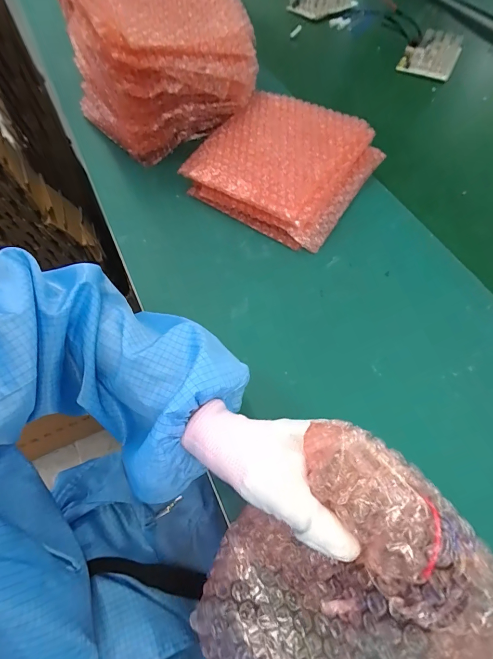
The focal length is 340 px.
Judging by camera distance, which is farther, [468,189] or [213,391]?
[468,189]

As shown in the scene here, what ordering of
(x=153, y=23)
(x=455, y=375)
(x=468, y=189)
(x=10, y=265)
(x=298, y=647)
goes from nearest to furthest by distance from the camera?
(x=298, y=647)
(x=10, y=265)
(x=455, y=375)
(x=153, y=23)
(x=468, y=189)

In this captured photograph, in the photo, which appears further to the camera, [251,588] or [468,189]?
[468,189]

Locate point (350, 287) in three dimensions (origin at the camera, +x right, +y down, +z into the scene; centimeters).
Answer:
(11.7, -4.6, 39.2)

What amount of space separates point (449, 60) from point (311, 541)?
835 millimetres

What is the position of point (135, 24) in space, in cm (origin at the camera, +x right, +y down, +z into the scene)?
(-11.9, -32.2, 37.3)

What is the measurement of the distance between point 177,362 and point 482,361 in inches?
11.73

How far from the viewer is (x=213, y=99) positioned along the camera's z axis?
45.9 cm

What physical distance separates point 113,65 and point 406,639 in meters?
0.534

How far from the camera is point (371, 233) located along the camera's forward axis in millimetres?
417

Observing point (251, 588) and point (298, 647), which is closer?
point (298, 647)

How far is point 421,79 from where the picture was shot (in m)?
0.632

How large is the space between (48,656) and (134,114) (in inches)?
20.36

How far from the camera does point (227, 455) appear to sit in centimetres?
21.5

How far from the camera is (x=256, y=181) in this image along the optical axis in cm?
41.0

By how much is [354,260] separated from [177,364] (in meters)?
0.254

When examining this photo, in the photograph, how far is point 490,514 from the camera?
0.963 feet

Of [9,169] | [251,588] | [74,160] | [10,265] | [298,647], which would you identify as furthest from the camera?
[74,160]

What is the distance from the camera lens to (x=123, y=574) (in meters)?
0.330

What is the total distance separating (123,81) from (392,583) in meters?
0.507

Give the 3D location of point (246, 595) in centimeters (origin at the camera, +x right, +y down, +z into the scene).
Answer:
(0.0, 17.1, 21.5)

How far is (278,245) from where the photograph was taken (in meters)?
0.412

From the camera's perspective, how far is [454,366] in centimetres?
34.7
